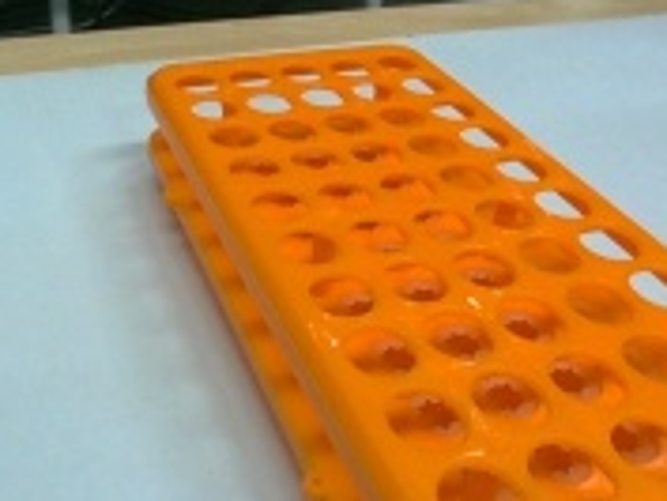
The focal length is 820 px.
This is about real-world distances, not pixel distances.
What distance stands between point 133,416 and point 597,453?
0.421ft

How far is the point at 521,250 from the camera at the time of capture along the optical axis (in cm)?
25.5

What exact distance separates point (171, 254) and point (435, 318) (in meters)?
0.122

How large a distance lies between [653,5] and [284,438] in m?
0.562

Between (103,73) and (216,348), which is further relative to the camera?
(103,73)

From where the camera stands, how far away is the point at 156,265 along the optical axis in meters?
0.300

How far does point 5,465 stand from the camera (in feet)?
0.731

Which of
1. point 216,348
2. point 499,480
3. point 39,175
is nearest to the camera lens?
point 499,480

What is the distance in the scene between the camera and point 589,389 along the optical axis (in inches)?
8.57

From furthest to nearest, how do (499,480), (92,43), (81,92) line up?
1. (92,43)
2. (81,92)
3. (499,480)

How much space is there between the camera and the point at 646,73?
19.75 inches

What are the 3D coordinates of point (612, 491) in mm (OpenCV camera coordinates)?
(58, 51, 185)

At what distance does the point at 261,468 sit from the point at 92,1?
2.063 meters

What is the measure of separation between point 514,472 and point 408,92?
0.186 meters

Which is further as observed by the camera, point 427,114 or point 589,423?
point 427,114

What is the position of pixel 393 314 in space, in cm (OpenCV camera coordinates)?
(1.5, 1.6, 22.0)

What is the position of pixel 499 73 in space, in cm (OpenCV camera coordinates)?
(9.4, -10.2, 47.6)

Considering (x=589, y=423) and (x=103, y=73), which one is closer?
(x=589, y=423)

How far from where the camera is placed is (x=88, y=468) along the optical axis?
0.226 meters

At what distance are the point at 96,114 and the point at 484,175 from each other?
0.198 m

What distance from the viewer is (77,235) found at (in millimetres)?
309

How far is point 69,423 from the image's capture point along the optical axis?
9.36 inches

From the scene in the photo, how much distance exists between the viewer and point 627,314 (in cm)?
23.6
